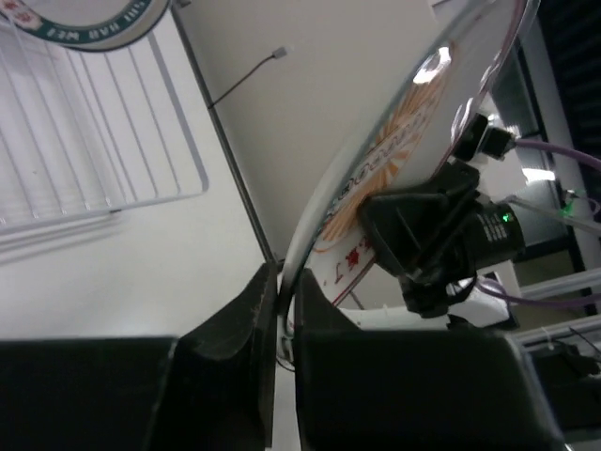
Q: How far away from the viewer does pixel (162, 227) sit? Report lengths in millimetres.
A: 523 millimetres
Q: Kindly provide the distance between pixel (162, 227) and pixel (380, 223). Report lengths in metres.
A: 0.378 metres
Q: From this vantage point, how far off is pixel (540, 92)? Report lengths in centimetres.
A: 347.6 centimetres
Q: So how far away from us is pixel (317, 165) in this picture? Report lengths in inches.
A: 39.7 inches
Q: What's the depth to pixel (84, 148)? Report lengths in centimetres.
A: 42.7 centimetres
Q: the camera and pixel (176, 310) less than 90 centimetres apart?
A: yes
